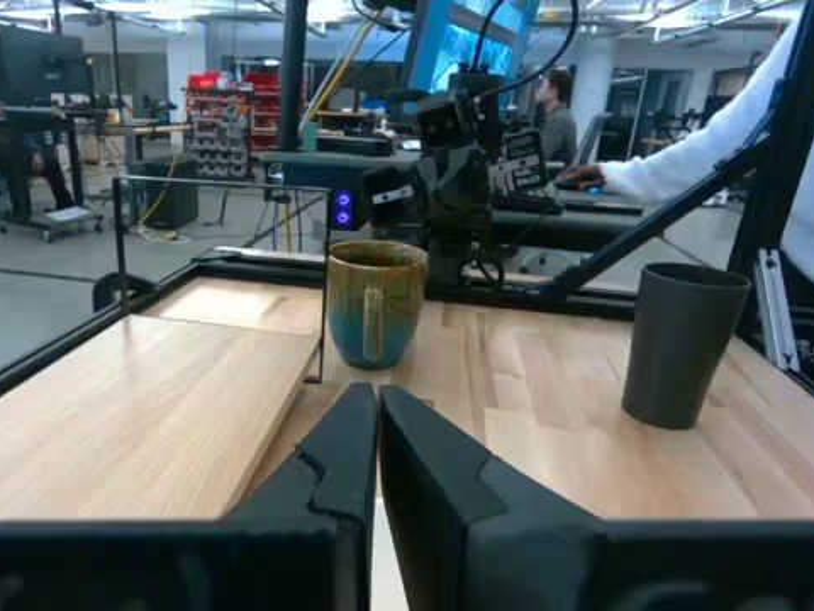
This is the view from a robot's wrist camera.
Q: If an outpainting tool extended the scene outward past the brown glazed mug, away from the black cup, which border would grow, left or right?
A: Left
Q: Would pushing the black cup to the right, as seen from the camera, move it toward the brown glazed mug?
A: No
